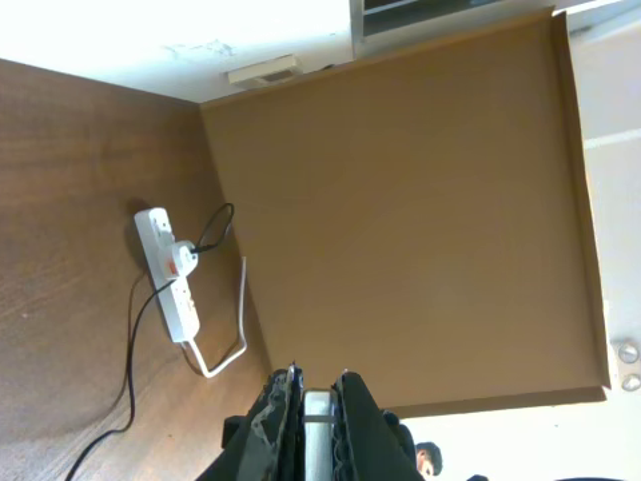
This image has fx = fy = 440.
the depth at the spot at (335, 111)?
(A) 1.36 metres
(B) 0.47 metres
(C) 0.96 metres
(D) 0.67 metres
C
What distance separates the spot at (449, 441) from the camera?
(A) 2.89 metres
(B) 7.20 metres
(C) 4.56 metres
A
If I'm looking through this camera, how far away is the spot at (632, 238)?
(A) 2.46 metres
(B) 4.52 metres
A
Measure the straight-line distance from the spot at (449, 441) to the spot at (456, 398).
(A) 2.15 metres
(B) 1.28 metres
A
So how far away from us is the spot at (407, 68) in this picture?
(A) 1.79 metres
(B) 0.92 metres
B
What's the range from the camera to the spot at (6, 202)?
(A) 1.68 metres
(B) 0.83 metres
(C) 0.41 metres
C
quick q: the spot at (167, 278) farther from cam than the spot at (456, 398)?
(A) Yes
(B) No
B
Any idea how far the spot at (335, 111) is from the spot at (6, 202)?
(A) 0.68 metres
(B) 1.47 metres
A
